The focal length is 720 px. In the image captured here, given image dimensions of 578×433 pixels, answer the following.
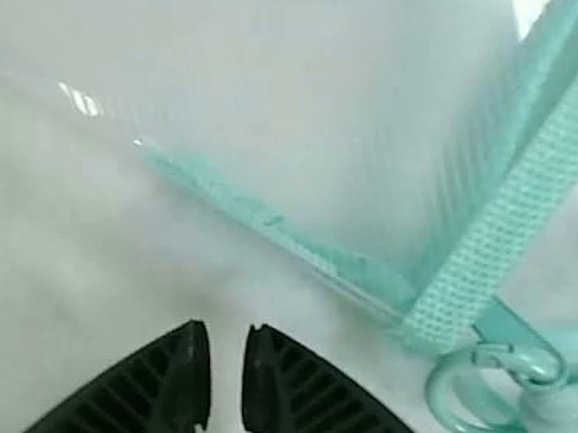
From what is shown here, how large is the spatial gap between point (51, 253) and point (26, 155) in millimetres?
22

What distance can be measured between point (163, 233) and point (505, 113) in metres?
0.079

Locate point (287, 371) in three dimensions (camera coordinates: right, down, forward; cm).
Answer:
(0.0, 2.5, 11.6)

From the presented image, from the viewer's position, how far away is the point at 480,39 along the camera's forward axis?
165 millimetres

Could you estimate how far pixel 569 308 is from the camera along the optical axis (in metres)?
0.156

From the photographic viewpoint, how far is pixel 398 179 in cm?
15.8

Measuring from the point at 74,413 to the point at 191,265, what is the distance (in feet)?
0.181

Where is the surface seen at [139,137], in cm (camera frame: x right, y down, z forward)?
(-3.2, -1.7, 15.5)

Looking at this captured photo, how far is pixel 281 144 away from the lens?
0.158 metres

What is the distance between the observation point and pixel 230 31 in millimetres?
161

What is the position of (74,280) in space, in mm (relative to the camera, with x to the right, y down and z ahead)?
(-46, 14, 150)

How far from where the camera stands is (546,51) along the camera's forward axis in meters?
0.163

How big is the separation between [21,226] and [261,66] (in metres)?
0.063

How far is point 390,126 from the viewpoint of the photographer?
0.525 feet

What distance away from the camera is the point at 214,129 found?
15.7 centimetres

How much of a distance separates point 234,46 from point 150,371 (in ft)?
0.254

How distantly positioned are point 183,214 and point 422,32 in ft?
0.219

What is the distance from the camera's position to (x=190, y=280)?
152 millimetres
